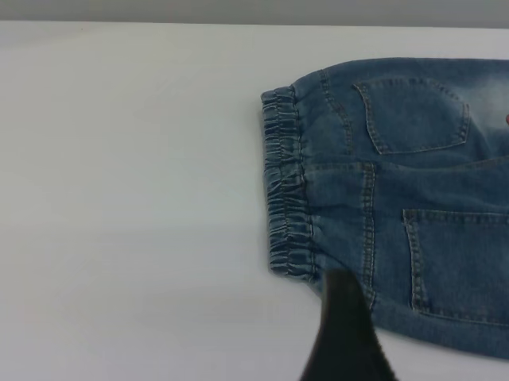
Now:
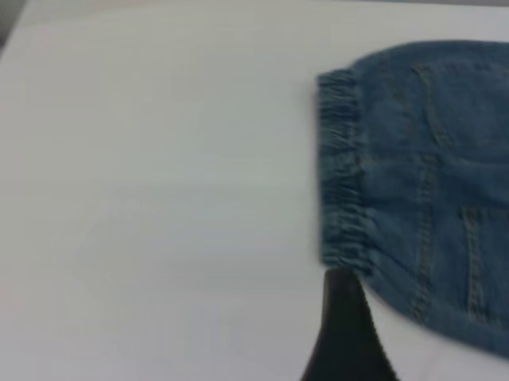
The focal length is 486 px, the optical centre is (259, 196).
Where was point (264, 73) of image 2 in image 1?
[212, 94]
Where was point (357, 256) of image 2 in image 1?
[305, 262]
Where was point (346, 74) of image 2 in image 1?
[290, 92]
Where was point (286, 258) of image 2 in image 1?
[237, 268]
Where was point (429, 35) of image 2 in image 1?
[367, 55]
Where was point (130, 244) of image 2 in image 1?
[79, 263]
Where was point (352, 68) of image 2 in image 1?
[295, 86]
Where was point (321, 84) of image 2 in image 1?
[267, 102]
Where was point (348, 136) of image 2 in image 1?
[293, 149]
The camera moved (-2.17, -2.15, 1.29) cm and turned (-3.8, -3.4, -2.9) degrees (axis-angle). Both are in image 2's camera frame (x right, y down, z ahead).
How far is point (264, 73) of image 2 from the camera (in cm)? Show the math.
Match in image 1: (212, 94)
Lens distortion: small
Corrected for the turn = (212, 94) rotated by (3.8, 3.4, 2.9) degrees = (247, 59)
Parallax in x = 247 − 264 = -17 px
Pixels from centre = 247 − 259 = -12 px
Depth = (focal length × move right − pixels from centre × move ahead) ÷ parallax = (486 × (-2.17) − (-12) × 1.29) ÷ (-17) = (-1054.62 − (-15.48)) ÷ (-17) = -1039.14 ÷ (-17) = 61.1 cm
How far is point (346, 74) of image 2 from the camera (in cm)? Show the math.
Match in image 1: (290, 92)
Lens distortion: small
Corrected for the turn = (290, 92) rotated by (3.8, 3.4, 2.9) degrees = (326, 60)
Parallax in x = 326 − 346 = -20 px
Pixels from centre = 326 − 259 = 67 px
Depth = (focal length × move right − pixels from centre × move ahead) ÷ parallax = (486 × (-2.17) − 67 × 1.29) ÷ (-20) = (-1054.62 − 86.43) ÷ (-20) = -1141.05 ÷ (-20) = 57.1 cm
